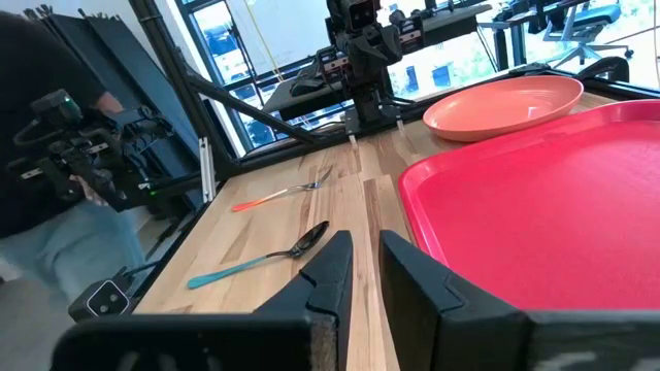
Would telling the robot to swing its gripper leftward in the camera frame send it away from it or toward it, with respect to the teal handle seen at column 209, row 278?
toward it
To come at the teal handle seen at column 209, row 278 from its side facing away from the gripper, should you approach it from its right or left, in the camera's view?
left
